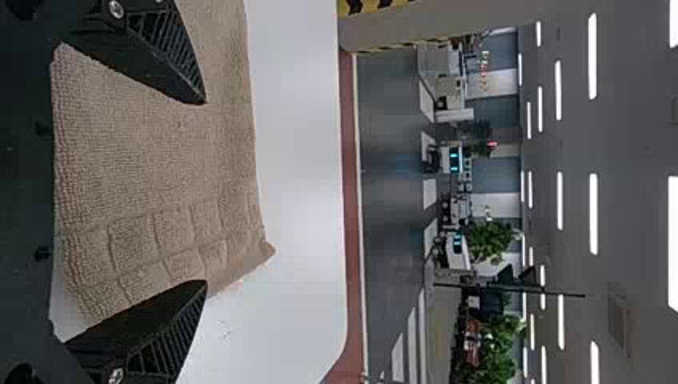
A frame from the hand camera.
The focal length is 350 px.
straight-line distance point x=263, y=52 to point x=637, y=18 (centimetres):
522
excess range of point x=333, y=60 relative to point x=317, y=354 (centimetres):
7
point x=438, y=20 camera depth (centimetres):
230
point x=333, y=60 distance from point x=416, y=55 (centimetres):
632
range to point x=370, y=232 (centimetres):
344
